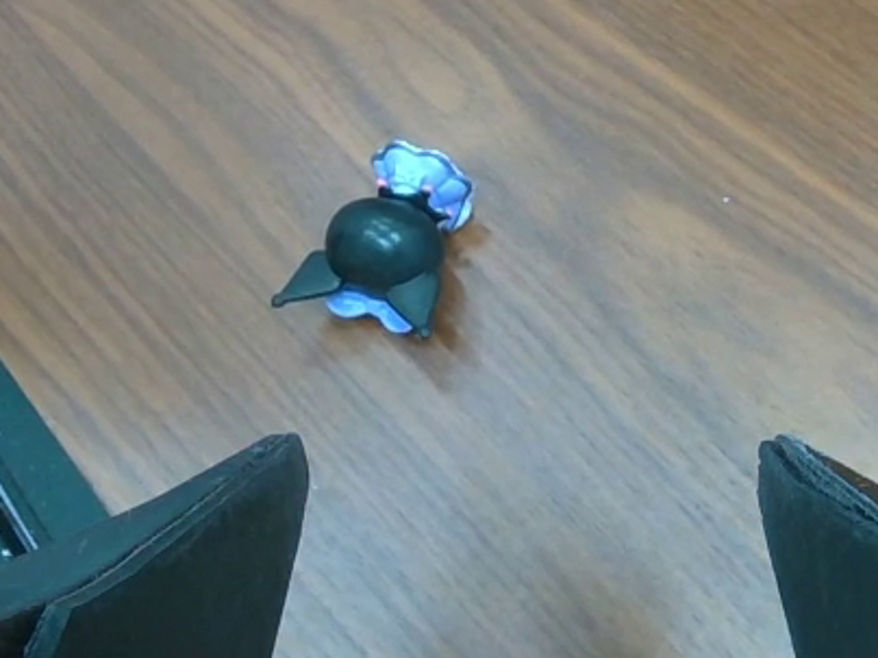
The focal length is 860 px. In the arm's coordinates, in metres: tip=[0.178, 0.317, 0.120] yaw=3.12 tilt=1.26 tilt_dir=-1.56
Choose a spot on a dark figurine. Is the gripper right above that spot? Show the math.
Dark figurine: pixel (379, 261)
Where the gripper would land: (565, 549)
Error right in the image: about -0.052 m
Error up in the image: about 0.079 m
Image right, in the arm's axes = (cos(yaw), sin(yaw)) = (cos(3.12), sin(3.12)) = (-1.000, 0.022)
Image up, in the arm's axes = (-sin(yaw), cos(yaw)) = (-0.022, -1.000)
Move = error right * image right + error up * image up = -0.052 * (-1.000, 0.022) + 0.079 * (-0.022, -1.000) = (0.050, -0.080) m
Goal = tip + move = (0.178, 0.317) + (0.050, -0.080) = (0.228, 0.237) m
Distance to move = sqrt(0.050^2 + (-0.080)^2) = 0.094 m
Lined up (within 0.02 m)? 0.094 >= 0.02, so no
